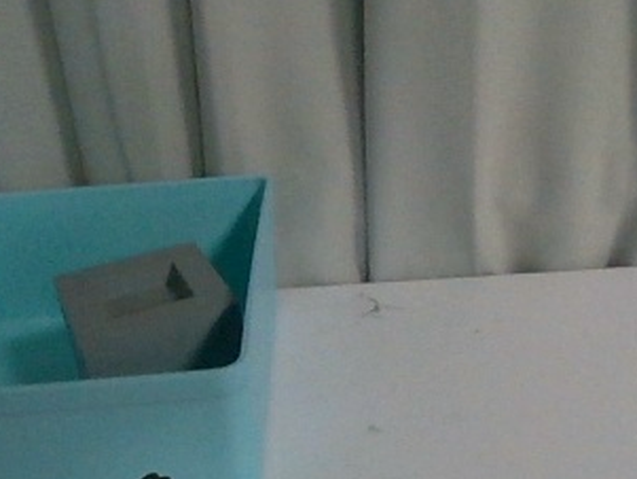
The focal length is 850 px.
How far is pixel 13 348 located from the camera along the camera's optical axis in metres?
0.618

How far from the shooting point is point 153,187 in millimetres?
606

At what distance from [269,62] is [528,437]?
0.297m

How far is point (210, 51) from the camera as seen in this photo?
568mm

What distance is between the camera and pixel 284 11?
22.21 inches

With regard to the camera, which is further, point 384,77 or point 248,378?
point 384,77

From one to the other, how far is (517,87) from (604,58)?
6.3cm

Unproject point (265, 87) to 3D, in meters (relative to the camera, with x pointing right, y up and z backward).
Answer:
(-0.034, 0.102, -0.587)

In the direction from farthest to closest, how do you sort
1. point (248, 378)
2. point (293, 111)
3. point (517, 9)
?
point (293, 111) → point (517, 9) → point (248, 378)

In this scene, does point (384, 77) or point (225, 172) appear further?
point (225, 172)

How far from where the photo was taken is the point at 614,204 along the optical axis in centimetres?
64.2

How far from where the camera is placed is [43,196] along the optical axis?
0.609m

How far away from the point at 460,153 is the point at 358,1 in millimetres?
124

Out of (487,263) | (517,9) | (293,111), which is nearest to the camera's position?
(517,9)

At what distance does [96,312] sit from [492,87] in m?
0.294

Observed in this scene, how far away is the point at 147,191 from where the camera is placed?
60.7 centimetres

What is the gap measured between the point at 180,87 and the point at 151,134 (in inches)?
1.51

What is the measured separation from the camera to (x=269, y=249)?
0.566 m

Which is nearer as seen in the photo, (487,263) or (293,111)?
(293,111)

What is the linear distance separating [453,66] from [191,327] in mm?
242

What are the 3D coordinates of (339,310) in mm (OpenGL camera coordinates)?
(17, -53, -631)

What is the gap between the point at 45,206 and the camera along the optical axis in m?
0.613

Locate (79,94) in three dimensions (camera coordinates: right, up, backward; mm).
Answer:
(-158, 96, -589)
